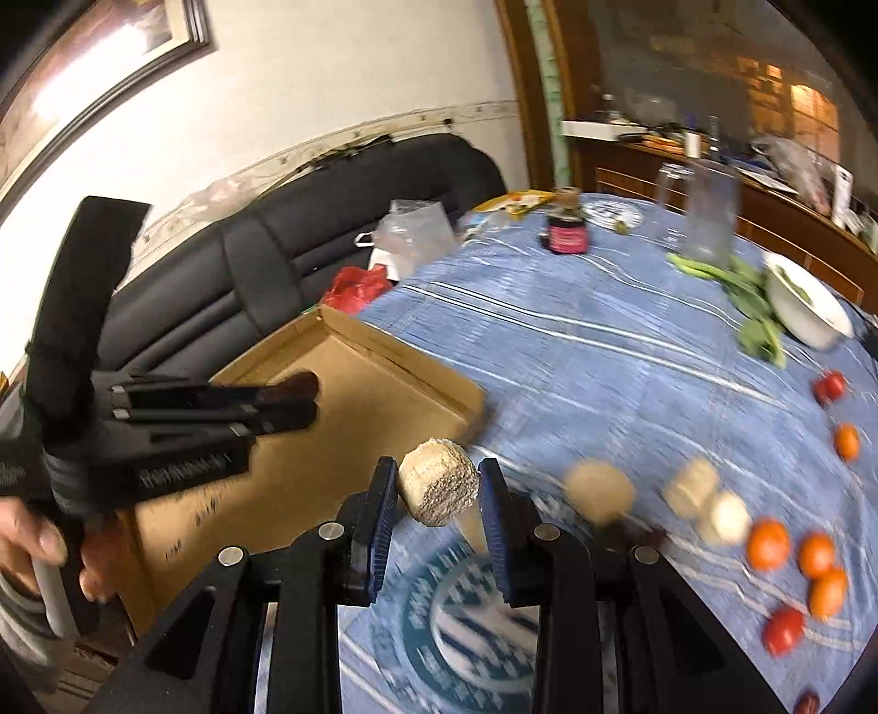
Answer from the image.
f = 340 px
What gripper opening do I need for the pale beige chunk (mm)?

29 mm

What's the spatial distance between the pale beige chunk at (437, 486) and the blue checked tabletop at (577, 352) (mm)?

209 mm

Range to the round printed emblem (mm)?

152 mm

